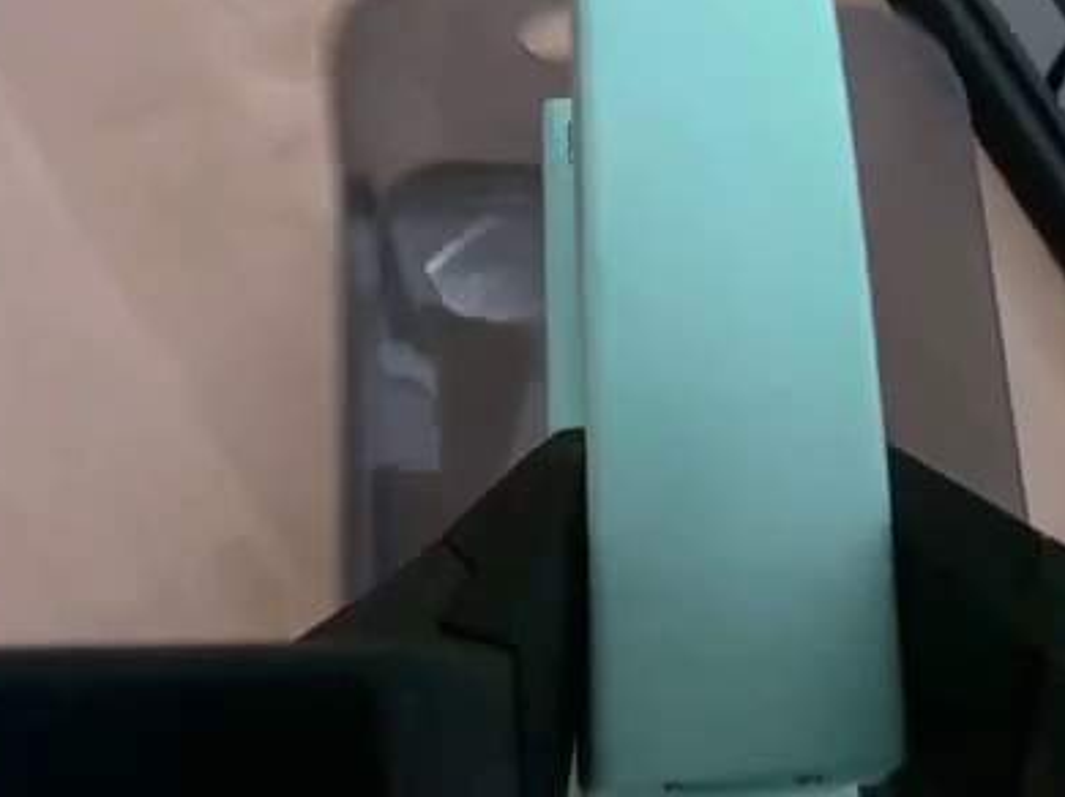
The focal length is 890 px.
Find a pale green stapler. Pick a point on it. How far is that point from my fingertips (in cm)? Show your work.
Where the fingertips would meet: at (706, 463), depth ≈ 10.9 cm
Pale green stapler: at (714, 225), depth ≈ 8.4 cm
Forward = object depth - fingertip depth = 8.4 - 10.9 = -2.5 cm
Right of the fingertips ≈ -0.2 cm
Down from the fingertips ≈ -2.7 cm
Total distance = sqrt(forward^2 + right^2 + down^2) = sqrt((-2.5)^2 + (-0.2)^2 + (-2.7)^2) = 3.7 cm
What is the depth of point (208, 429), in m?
0.22
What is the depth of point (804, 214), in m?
0.09
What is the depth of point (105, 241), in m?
0.22
